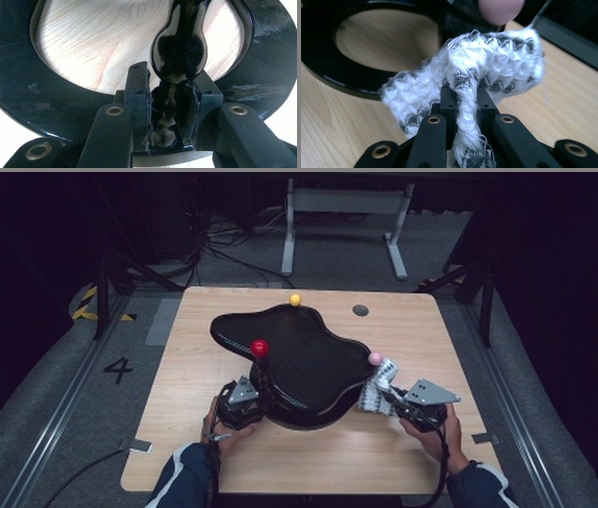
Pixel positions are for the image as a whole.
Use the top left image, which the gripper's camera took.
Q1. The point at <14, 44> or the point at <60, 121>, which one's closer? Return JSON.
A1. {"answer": "point at <60, 121>"}

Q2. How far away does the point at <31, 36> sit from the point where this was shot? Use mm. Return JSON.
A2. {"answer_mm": 167}

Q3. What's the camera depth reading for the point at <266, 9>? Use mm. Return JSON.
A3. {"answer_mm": 190}

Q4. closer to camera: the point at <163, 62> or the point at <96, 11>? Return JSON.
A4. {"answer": "point at <163, 62>"}

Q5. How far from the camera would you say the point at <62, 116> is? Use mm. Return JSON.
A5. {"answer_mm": 109}

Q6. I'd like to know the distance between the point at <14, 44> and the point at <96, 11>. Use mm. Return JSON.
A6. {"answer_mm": 80}

